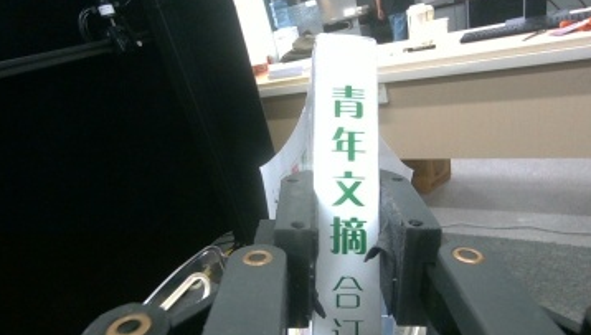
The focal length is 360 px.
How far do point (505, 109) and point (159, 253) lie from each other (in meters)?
1.381

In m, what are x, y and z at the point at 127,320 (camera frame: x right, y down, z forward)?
(-0.029, 0.027, 0.063)

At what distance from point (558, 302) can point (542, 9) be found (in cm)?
115.3

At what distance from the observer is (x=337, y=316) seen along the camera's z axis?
0.096m

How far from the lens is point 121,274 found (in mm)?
1265

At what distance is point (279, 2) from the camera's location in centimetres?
482.6

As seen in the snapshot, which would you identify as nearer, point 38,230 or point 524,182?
point 38,230

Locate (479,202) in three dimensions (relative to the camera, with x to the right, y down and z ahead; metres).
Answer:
(0.876, 0.165, 1.668)

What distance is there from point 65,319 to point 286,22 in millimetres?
4519

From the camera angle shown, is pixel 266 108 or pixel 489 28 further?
pixel 266 108

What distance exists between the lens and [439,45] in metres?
1.472

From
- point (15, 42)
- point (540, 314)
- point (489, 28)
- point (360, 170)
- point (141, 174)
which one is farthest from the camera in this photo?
point (489, 28)

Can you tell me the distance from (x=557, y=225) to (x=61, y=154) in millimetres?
1804

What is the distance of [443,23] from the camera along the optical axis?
59.22 inches

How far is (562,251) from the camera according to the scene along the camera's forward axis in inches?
50.13

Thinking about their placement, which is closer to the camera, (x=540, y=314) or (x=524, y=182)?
(x=540, y=314)

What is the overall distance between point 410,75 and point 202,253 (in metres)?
1.161

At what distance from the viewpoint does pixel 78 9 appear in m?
1.137

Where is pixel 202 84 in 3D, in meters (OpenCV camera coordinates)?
(-0.351, -0.311, 1.375)

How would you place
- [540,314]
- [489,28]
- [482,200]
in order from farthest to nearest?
[482,200] > [489,28] > [540,314]

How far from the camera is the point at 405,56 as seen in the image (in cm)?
142.2

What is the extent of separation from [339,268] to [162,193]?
4.582ft

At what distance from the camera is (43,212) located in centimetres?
105.1
